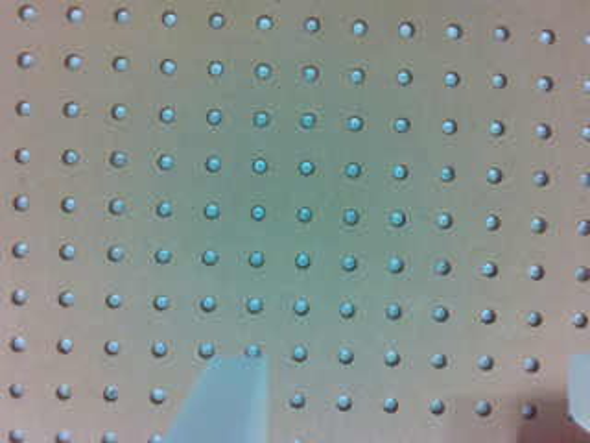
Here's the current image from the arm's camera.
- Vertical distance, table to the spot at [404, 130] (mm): 0
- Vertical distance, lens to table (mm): 307
